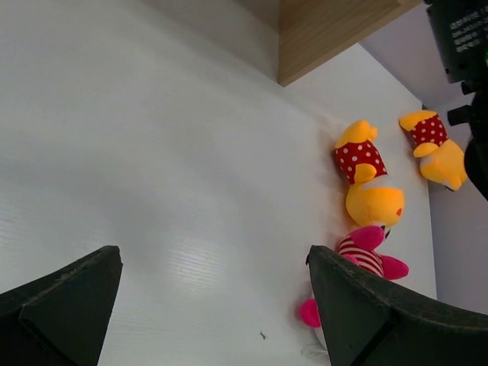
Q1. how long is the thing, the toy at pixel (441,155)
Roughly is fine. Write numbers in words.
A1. Twenty centimetres

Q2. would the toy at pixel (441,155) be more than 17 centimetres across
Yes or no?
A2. No

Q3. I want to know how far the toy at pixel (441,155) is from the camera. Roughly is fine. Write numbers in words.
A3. Seventy-seven centimetres

